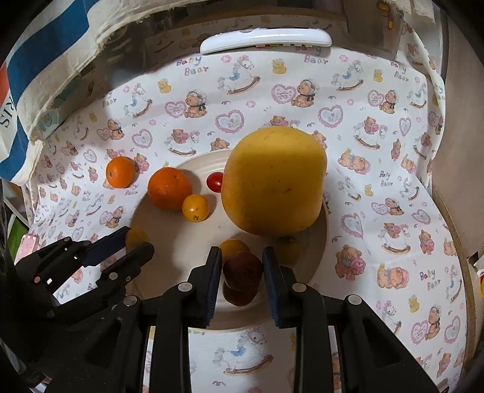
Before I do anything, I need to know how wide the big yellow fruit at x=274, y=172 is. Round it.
7 cm

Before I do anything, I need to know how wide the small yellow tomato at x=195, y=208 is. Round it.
3 cm

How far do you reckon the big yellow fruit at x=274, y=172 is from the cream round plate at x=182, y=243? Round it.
12 cm

